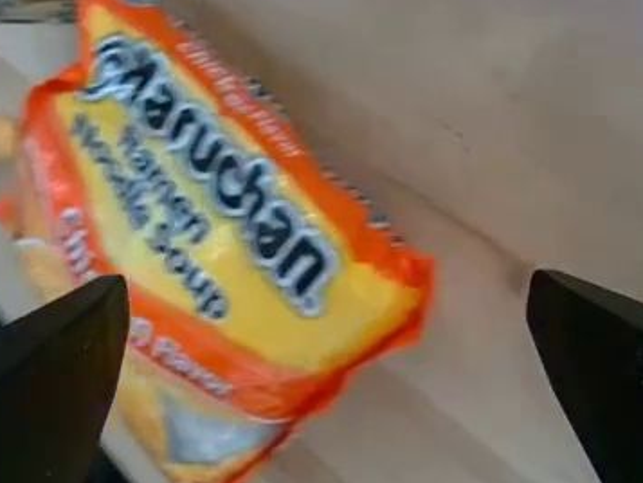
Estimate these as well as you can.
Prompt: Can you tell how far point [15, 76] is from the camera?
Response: Roughly 9.6 inches.

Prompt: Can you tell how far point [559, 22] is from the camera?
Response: Roughly 4.4 inches.

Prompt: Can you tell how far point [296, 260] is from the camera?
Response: Roughly 4.9 inches.

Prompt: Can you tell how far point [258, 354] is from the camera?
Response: Roughly 5.3 inches.

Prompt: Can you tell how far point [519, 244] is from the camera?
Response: Roughly 5.0 inches.

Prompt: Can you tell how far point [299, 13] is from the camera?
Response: Roughly 5.8 inches.

